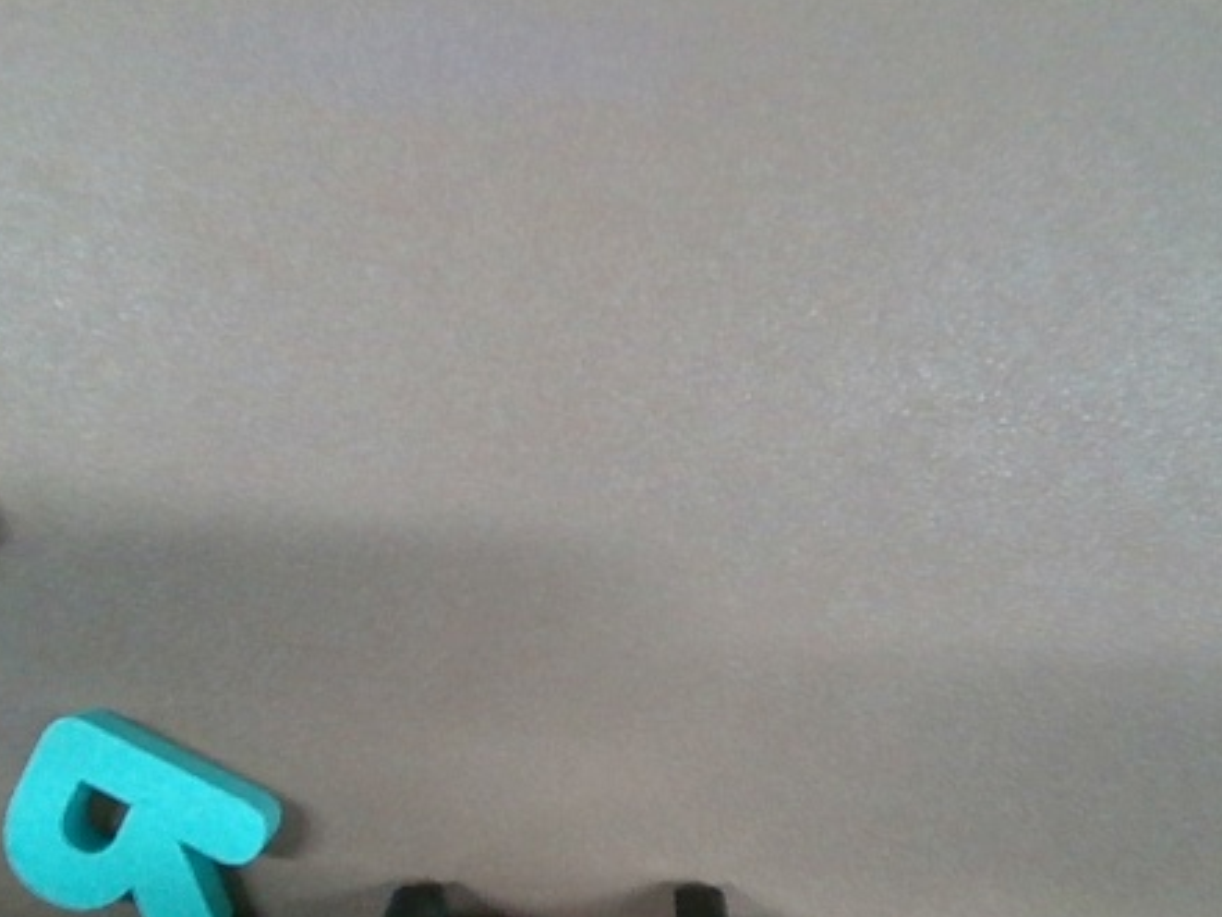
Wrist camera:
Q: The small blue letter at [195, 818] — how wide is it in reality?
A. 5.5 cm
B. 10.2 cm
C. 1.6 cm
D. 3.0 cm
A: D
